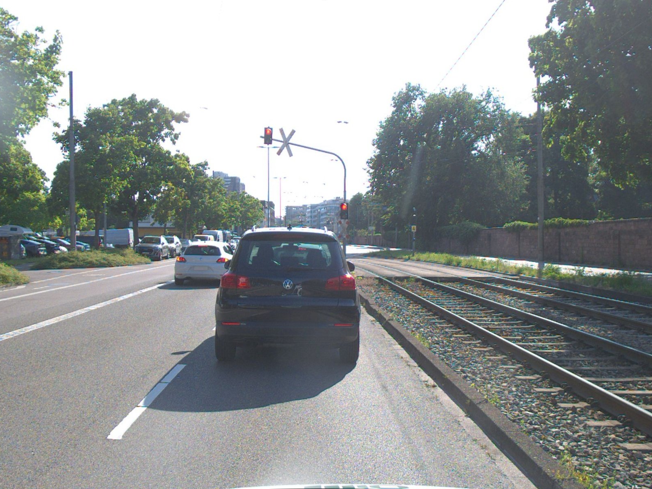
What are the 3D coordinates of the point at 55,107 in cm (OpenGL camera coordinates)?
(-1051, 508, -2547)

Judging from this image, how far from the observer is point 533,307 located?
604 inches

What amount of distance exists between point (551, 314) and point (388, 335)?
4709 mm

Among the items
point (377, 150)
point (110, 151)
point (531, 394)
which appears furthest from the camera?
point (377, 150)

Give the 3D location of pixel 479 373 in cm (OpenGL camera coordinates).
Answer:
(181, -145, -777)

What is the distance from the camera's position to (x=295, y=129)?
3058 centimetres

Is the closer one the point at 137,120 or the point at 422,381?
the point at 422,381

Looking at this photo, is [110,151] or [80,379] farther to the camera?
[110,151]

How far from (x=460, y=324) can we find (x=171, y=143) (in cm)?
4376

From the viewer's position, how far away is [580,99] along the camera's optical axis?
1045 inches

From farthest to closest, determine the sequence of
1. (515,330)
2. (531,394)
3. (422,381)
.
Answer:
1. (515,330)
2. (422,381)
3. (531,394)

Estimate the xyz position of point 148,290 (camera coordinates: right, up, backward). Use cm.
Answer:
(-510, -126, -1885)

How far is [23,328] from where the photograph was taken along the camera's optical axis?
1094cm

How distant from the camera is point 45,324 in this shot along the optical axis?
11399mm

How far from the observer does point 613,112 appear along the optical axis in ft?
75.9

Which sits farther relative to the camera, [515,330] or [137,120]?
[137,120]

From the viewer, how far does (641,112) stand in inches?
829

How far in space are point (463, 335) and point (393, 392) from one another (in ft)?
14.5

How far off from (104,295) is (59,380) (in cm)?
1105

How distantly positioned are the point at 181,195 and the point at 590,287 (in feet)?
163

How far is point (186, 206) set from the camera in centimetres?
7043

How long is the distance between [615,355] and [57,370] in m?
7.18

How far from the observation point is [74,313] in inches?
512
